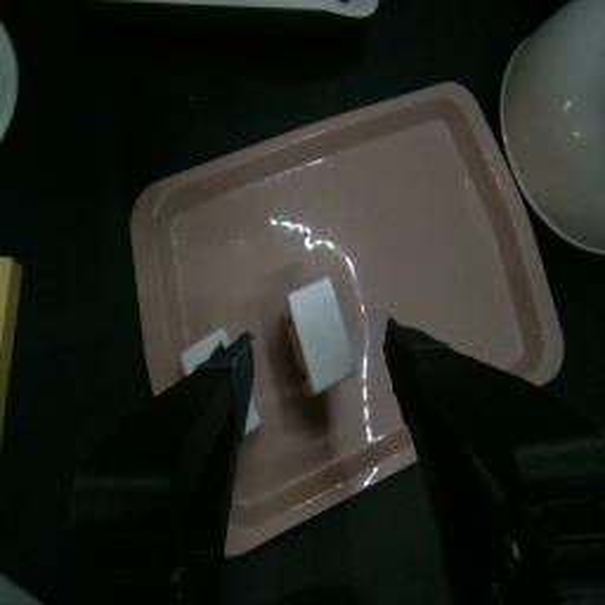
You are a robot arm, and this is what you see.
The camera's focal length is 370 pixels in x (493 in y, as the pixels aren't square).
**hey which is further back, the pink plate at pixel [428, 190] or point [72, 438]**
the pink plate at pixel [428, 190]

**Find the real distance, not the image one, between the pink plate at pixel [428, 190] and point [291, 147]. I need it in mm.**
90 millimeters

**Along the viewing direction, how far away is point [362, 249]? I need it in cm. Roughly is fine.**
22 centimeters

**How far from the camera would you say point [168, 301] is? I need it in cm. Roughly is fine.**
20 centimeters

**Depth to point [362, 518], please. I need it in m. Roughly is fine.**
0.20 meters

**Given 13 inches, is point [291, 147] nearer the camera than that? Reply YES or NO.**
YES

